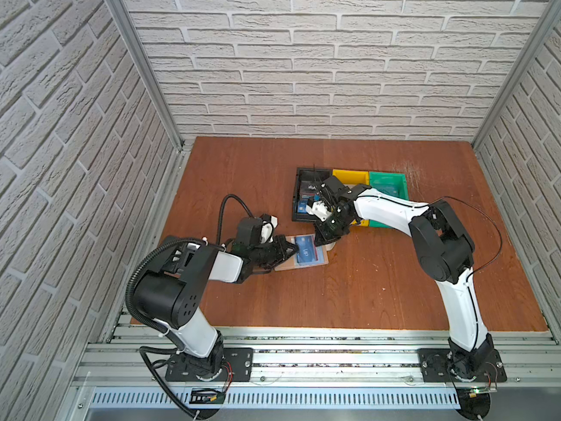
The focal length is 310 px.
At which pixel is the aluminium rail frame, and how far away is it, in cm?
(309, 359), 78.9 cm
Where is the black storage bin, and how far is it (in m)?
(307, 180), 1.096 m
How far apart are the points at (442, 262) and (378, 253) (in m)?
0.406
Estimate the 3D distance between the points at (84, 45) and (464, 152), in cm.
126.7
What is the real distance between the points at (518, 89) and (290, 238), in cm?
90.5
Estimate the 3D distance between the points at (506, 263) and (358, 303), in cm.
47.3
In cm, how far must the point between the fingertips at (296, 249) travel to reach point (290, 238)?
4.6
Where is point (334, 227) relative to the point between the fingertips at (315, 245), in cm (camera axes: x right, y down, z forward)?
5.0, -7.1, -10.1
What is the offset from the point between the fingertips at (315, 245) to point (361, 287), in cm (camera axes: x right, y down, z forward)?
13.0, 10.1, -7.5
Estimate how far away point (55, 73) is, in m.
0.661
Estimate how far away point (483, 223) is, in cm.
102.9
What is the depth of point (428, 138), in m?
1.276
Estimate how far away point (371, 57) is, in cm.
101.3
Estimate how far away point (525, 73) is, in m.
1.012
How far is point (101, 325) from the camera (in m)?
0.828
